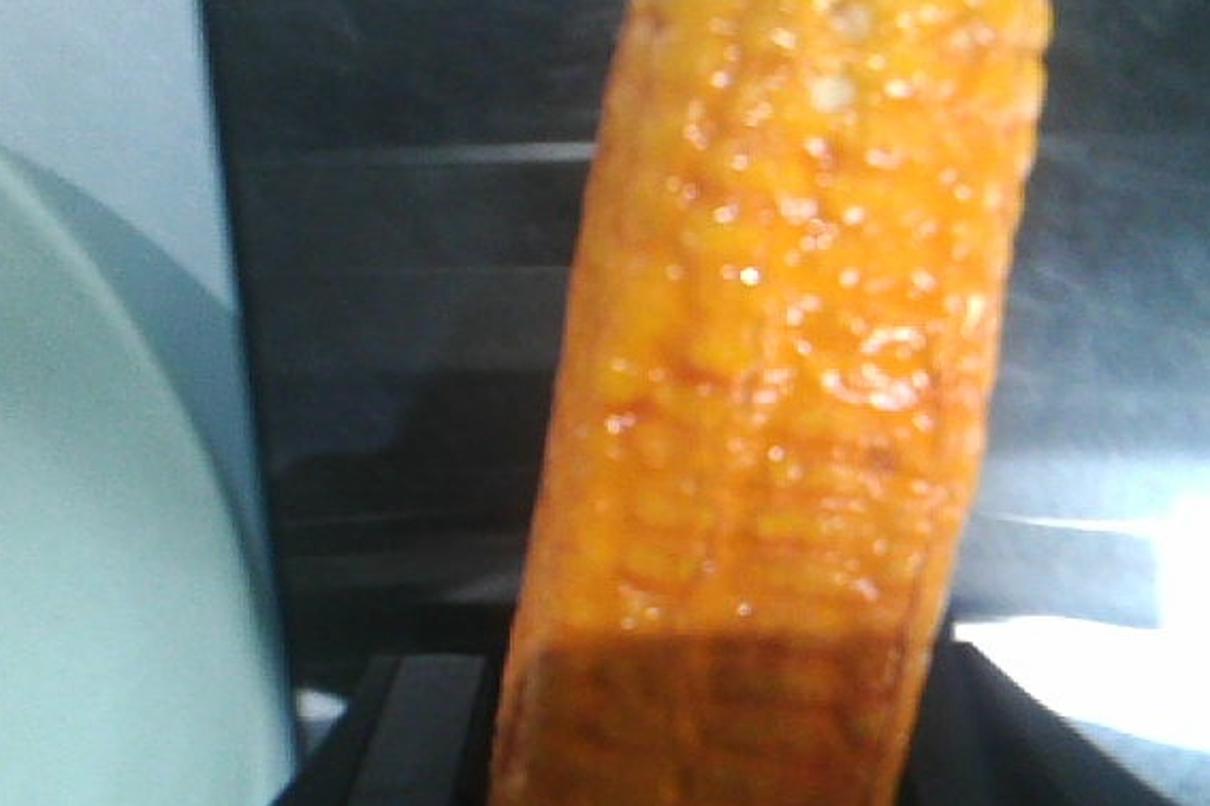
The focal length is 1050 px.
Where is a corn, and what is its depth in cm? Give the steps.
Pixel: (818, 135)
Opposite edges: (549, 435), (968, 506)
Span in the image = √((968 − 549)² + (506 − 435)²) = 425 px
True span ≈ 3.5 cm
Distance from the camera = focal length × true span ÷ span in the image = 1050 × 3.5 ÷ 425 = 8.6 cm
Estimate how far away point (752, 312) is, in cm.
8.1
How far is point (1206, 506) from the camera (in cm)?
12.6
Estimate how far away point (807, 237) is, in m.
0.08
